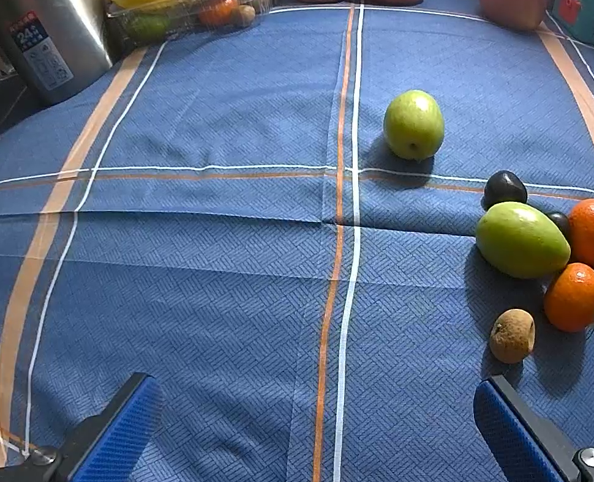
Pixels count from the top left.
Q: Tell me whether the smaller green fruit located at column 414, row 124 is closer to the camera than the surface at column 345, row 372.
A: no
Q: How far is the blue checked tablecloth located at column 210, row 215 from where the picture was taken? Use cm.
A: roughly 23.0 centimeters
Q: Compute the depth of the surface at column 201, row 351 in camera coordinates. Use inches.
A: roughly 7.5 inches
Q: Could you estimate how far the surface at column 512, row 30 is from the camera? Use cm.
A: roughly 30.1 centimeters
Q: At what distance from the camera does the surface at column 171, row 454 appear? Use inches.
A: roughly 6.5 inches
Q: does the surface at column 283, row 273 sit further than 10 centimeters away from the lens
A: yes
